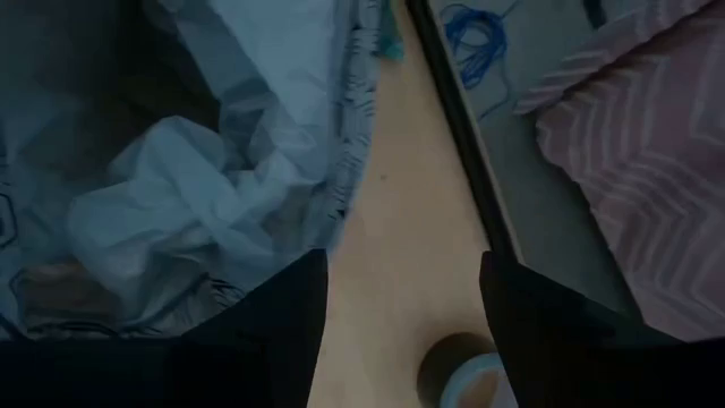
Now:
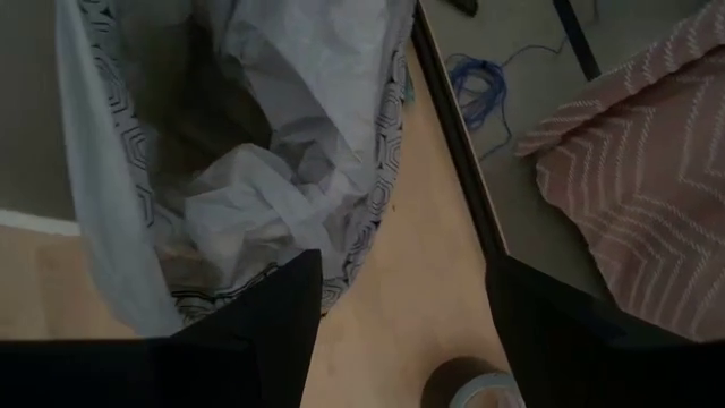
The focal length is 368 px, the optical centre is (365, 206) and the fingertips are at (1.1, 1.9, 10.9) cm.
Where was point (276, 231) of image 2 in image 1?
[196, 239]
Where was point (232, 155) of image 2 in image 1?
[146, 135]
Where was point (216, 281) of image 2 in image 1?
[117, 310]
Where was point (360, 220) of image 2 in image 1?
[321, 210]
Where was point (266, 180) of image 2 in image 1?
[186, 168]
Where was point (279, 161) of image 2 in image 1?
[214, 139]
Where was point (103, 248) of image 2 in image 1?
out of view
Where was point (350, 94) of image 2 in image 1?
[295, 44]
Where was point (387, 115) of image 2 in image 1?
[354, 72]
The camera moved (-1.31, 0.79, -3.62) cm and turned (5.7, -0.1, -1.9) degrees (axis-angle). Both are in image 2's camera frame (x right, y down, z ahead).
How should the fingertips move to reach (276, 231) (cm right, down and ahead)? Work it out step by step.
Same point in image 1: (196, 239)
Lens distortion: small
Corrected for the turn = (196, 239) rotated by (-5.7, 0.1, 1.9) degrees = (193, 271)
Parallax in x = 193 - 276 = -83 px
Pixels from centre = 193 - 365 = -172 px
Depth = (focal length * move right - pixels from centre * move ahead) / parallax = (368 * (-1.31) - (-172) * (-3.62)) / (-83) = (-482.08 - 622.64) / (-83) = -1104.72 / (-83) = 13.3 cm
Right of the camera = (x - centre x) * depth / focal length = (276 - 365) * 13.3 / 368 = -3.2 cm
Down from the camera = (y - centre y) * depth / focal length = (231 - 206) * 13.3 / 368 = 0.9 cm
Offset = (right, down, depth) - fingertips = (-3.2, 0.9, 13.3) - (1.1, 1.9, 10.9) = (-4.3, -1.0, 2.4) cm
If I closed now, would that point be between the fingertips? no
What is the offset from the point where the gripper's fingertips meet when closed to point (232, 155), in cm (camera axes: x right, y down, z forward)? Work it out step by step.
Same point in image 1: (146, 135)
Lens distortion: small
Corrected for the turn = (146, 135) rotated by (-5.7, 0.1, 1.9) degrees = (152, 165)
Parallax in x = 152 - 232 = -80 px
Pixels from centre = 152 - 365 = -213 px
Depth = (focal length * move right - pixels from centre * move ahead) / parallax = (368 * (-1.31) - (-213) * (-3.62)) / (-80) = (-482.08 - 771.06) / (-80) = -1253.14 / (-80) = 15.7 cm
Right of the camera = (x - centre x) * depth / focal length = (232 - 365) * 15.7 / 368 = -5.7 cm
Down from the camera = (y - centre y) * depth / focal length = (155 - 206) * 15.7 / 368 = -2.2 cm
Offset = (right, down, depth) - fingertips = (-5.7, -2.2, 15.7) - (1.1, 1.9, 10.9) = (-6.8, -4.1, 4.8) cm
If I closed now, would that point be between the fingertips? no
